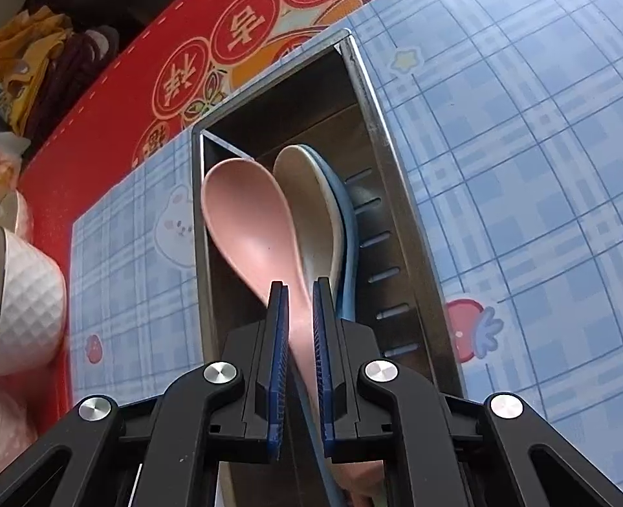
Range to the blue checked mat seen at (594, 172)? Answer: approximately 12.2 centimeters
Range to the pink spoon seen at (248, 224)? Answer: approximately 17.2 centimeters
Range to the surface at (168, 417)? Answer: approximately 6.8 centimeters
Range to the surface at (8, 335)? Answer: approximately 25.5 centimeters
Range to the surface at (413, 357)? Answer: approximately 14.9 centimeters
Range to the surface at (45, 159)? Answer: approximately 46.6 centimeters
